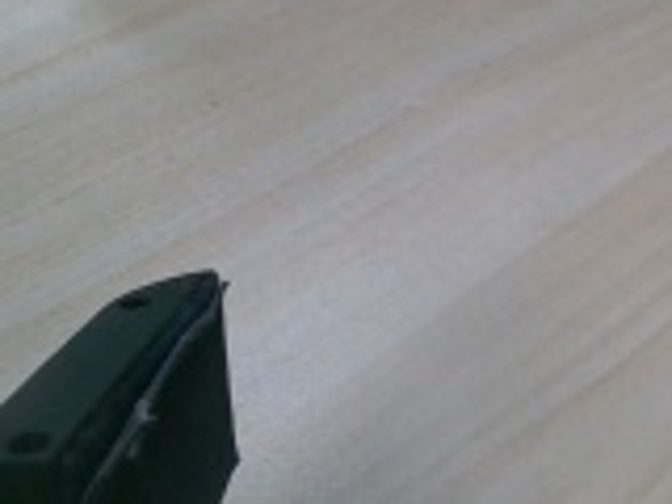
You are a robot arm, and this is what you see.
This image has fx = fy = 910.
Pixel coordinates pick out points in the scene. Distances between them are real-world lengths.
From the spot at pixel (476, 304), how far is the spot at pixel (73, 178)? No need to be exact. Straight line: 7cm.
What's the depth to the spot at pixel (438, 86)? No need to be exact. The camera is 19cm from the spot at pixel (438, 86).
How far back from the spot at pixel (56, 384) is the spot at pixel (325, 153) along the optical axis? No need to be exact. The spot at pixel (325, 153) is farther by 10cm.
depth from camera for the spot at pixel (233, 182)
No need to be exact. Close to 17cm.
I'd like the distance from the camera to the spot at pixel (73, 178). No need to be exact. 17cm or so.
Determine whether the spot at pixel (476, 304) is located at a distance greater than 40cm from the camera. True or false? False
From this vantage point, how far off is the spot at pixel (430, 304)? No need to be exact. Approximately 16cm.
